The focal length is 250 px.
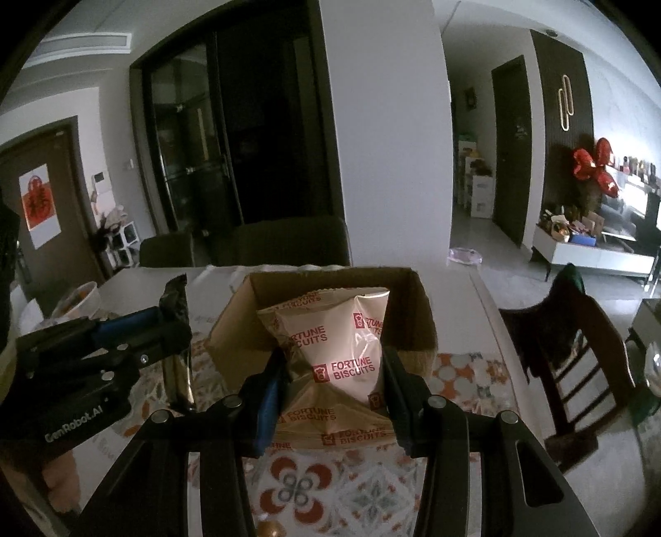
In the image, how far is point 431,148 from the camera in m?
1.082

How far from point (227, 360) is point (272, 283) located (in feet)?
0.462

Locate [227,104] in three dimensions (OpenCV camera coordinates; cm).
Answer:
(-67.8, -113.6, 120.7)

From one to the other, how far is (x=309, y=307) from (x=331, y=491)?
25.4 centimetres

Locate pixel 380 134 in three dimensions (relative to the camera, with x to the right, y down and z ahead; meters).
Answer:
(0.227, -0.743, 1.091)

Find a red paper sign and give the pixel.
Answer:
[39,205]

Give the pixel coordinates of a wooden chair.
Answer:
(578,364)

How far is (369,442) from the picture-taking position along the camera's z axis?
0.292 feet

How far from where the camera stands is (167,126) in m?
1.300

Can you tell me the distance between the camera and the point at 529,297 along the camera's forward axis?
1.516m

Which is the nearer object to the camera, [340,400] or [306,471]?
[340,400]

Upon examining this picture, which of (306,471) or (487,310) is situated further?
(487,310)

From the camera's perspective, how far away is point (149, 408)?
0.313 m

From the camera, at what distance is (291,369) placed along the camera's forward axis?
91 millimetres

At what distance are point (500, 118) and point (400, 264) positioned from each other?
2556 millimetres

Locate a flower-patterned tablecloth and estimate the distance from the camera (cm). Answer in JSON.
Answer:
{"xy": [306, 488], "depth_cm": 22.3}

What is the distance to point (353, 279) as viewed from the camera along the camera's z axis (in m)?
0.333

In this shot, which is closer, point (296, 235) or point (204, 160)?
point (296, 235)

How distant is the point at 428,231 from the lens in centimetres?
132.8

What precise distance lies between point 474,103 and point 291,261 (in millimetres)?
3948
